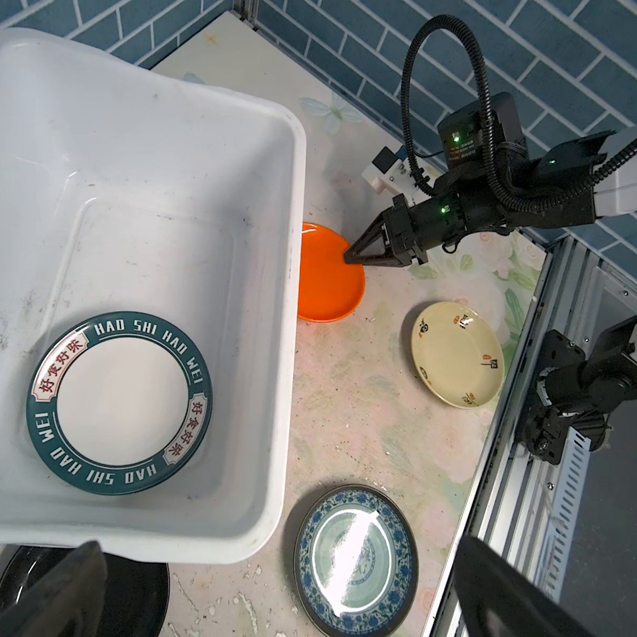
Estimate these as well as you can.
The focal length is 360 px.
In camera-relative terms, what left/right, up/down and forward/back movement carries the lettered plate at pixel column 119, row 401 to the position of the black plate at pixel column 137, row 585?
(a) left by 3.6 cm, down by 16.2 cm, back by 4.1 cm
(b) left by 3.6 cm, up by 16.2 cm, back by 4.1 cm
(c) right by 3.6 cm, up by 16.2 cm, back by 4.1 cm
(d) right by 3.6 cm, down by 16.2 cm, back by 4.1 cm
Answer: d
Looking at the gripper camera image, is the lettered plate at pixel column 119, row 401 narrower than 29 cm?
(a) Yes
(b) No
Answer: a
